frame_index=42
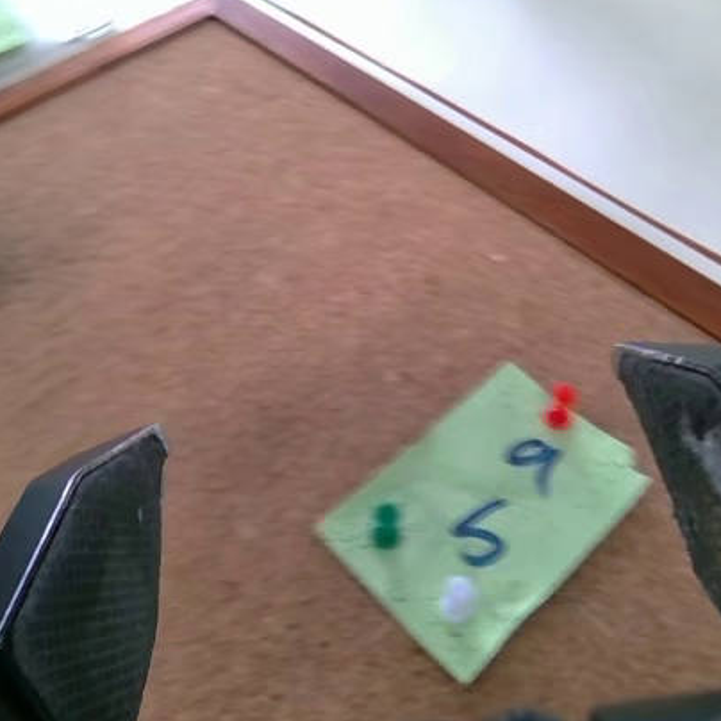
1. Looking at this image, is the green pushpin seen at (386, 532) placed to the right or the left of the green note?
left
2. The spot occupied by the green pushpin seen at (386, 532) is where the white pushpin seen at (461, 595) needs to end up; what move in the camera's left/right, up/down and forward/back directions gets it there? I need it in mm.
18 mm left / 14 mm up / 7 mm forward
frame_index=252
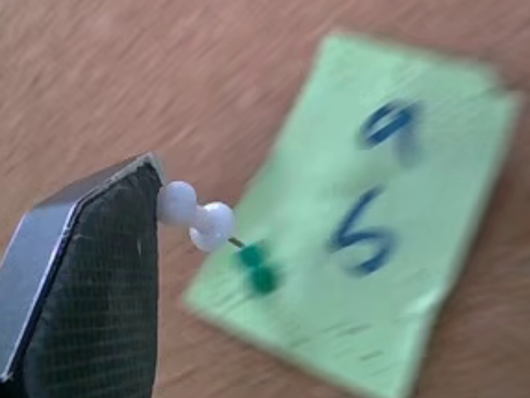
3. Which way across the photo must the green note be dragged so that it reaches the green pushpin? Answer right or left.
left
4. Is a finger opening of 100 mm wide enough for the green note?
yes
